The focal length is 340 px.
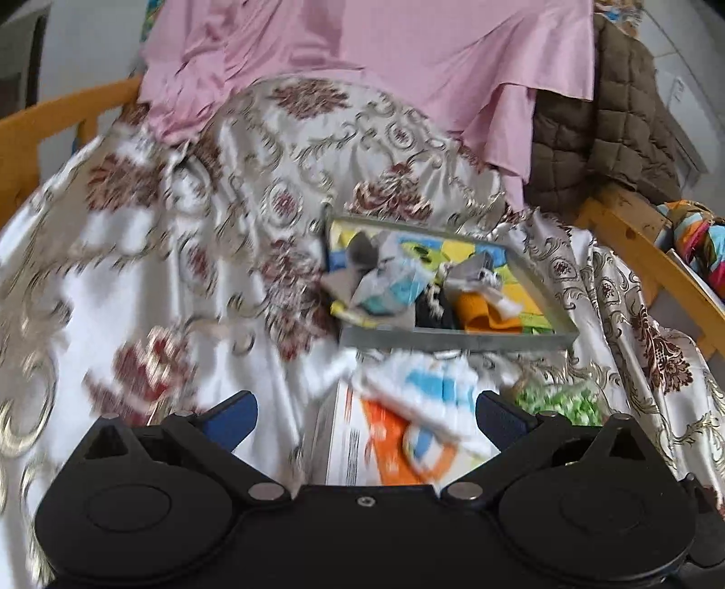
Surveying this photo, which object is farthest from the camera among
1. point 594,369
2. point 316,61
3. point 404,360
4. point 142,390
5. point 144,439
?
point 316,61

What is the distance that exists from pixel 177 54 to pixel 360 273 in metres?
0.89

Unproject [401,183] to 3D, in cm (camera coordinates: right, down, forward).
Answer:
(6.2, -23.0, 57.1)

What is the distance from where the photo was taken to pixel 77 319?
0.17m

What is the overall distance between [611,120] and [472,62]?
0.47 m

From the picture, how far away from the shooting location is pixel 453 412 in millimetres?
231

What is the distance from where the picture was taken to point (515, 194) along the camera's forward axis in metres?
0.73

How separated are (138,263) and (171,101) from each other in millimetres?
527

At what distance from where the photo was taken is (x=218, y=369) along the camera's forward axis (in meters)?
0.26

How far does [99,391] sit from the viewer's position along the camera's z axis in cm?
15.7

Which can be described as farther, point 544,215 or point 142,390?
point 544,215

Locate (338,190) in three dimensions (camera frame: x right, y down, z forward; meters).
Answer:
(-0.045, -0.198, 0.526)

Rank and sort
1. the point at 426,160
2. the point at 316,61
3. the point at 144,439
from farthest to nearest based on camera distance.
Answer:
the point at 316,61
the point at 426,160
the point at 144,439

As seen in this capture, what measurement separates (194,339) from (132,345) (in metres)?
0.06

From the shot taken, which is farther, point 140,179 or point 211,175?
point 211,175

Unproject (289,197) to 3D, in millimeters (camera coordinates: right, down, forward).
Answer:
(-115, -172, 477)

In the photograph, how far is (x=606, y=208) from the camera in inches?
25.30

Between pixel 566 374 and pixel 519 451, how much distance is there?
41.7 centimetres

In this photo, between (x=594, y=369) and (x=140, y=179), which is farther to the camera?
(x=594, y=369)

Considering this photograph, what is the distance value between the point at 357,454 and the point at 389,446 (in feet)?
0.09

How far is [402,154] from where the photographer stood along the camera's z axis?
58.1 centimetres

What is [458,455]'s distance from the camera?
0.22 m

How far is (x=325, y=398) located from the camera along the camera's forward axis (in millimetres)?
285
